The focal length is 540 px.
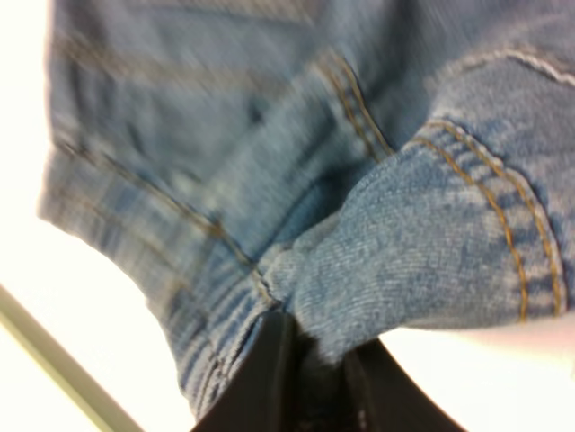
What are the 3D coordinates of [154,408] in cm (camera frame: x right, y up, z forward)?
(-6.3, -9.2, 26.4)

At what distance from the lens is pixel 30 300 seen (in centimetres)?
29.6

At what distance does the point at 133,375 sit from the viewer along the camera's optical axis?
27.0 centimetres

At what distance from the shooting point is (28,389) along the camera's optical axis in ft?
0.948

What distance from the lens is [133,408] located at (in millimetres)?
268

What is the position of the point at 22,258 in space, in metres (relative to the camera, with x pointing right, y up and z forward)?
(-0.143, -0.023, 0.299)

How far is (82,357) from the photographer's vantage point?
0.925ft

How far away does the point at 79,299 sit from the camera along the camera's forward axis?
0.284m

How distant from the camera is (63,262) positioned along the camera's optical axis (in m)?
0.288

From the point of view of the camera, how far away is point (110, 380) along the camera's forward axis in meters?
0.275

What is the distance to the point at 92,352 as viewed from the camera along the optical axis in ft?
0.919

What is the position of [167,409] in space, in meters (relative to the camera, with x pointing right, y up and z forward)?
(-0.056, -0.091, 0.261)
